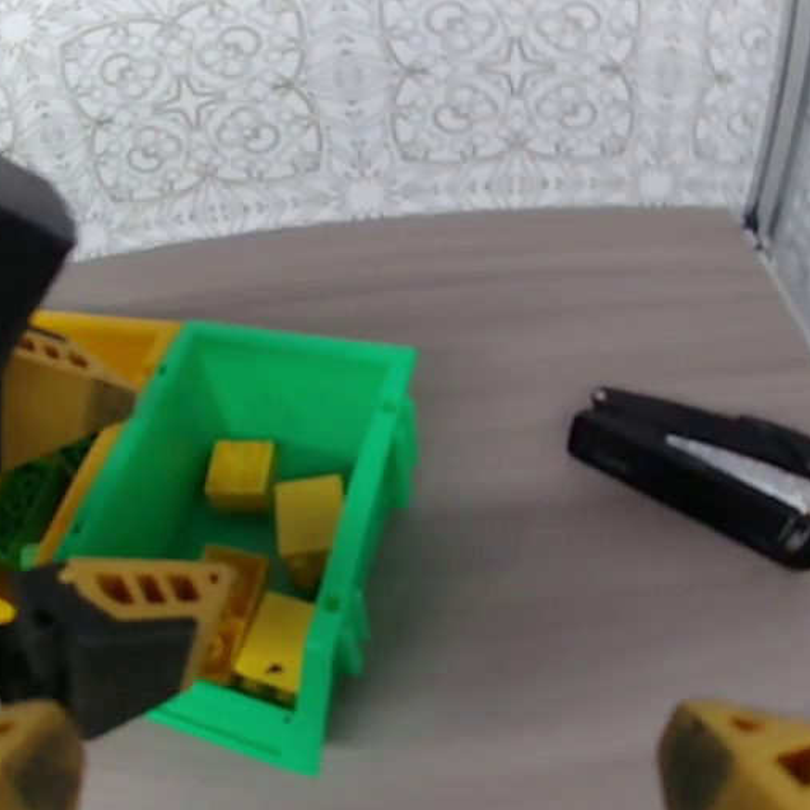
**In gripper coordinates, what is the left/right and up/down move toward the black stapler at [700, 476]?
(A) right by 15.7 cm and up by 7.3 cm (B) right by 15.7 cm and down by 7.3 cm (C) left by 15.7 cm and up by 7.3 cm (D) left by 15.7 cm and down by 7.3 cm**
(B)

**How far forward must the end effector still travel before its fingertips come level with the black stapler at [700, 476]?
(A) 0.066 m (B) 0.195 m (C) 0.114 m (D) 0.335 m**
(B)

